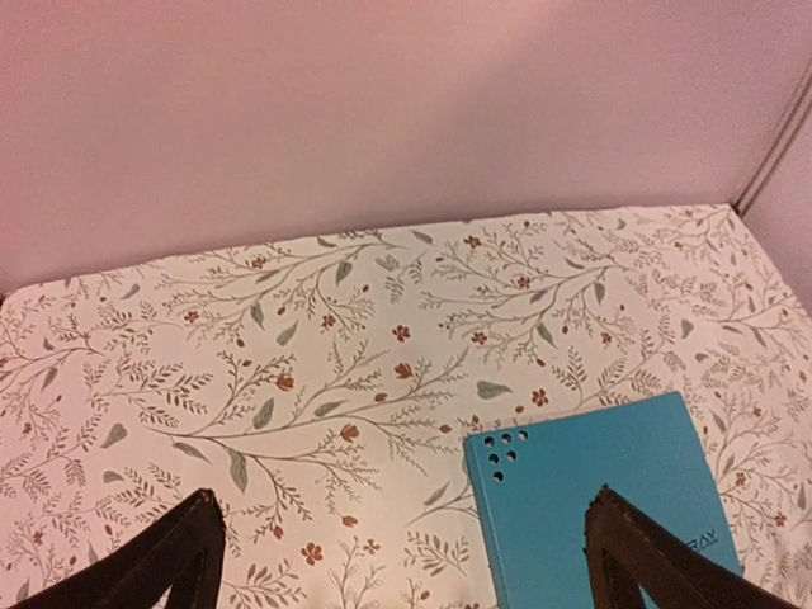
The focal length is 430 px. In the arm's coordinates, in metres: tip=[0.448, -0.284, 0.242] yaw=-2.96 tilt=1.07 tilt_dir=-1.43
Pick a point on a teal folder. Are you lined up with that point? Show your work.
Teal folder: at (537, 475)
Spot straight below the gripper: (382, 558)
Error right in the picture ≈ 0.122 m
Error up in the picture ≈ 0.061 m
Picture right, in the arm's axes = (cos(yaw), sin(yaw)) = (cos(-2.96), sin(-2.96)) = (-0.984, -0.181)
Picture up, in the arm's axes = (-sin(yaw), cos(yaw)) = (0.181, -0.984)
Move = error right × picture right + error up × picture up = 0.122 × (-0.984, -0.181) + 0.061 × (0.181, -0.984) = (-0.109, -0.082) m
Goal = tip + move = (0.448, -0.284) + (-0.109, -0.082) = (0.339, -0.366) m
Length of the move = √((-0.109)² + (-0.082)²) = 0.136 m
Lined up (within 0.02 m)? 0.136 ≥ 0.02, so no
